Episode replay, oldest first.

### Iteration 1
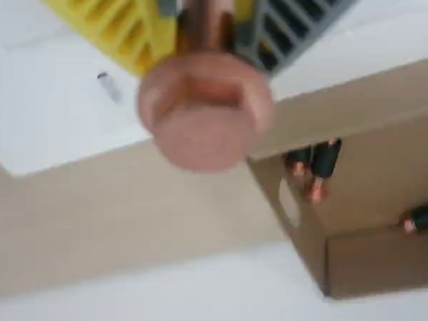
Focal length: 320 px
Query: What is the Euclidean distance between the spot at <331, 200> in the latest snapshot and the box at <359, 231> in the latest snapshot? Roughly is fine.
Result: They're about 5 centimeters apart.
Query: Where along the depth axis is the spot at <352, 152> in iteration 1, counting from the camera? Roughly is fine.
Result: Somewhere near 33 centimeters.

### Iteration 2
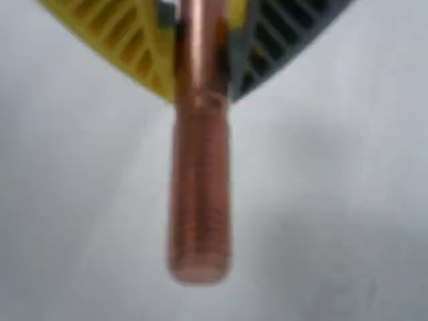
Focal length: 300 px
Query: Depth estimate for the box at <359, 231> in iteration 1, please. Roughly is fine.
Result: It's about 37 centimeters away.
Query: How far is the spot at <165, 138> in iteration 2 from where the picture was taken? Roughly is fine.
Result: Around 18 centimeters.
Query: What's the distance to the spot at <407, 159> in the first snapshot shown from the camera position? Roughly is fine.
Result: Maybe 33 centimeters.
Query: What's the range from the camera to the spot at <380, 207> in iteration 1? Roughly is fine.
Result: Looks like 36 centimeters.
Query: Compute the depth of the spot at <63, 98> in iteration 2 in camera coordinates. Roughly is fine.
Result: It's 17 centimeters away.
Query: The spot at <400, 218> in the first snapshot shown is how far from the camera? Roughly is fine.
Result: Somewhere near 36 centimeters.
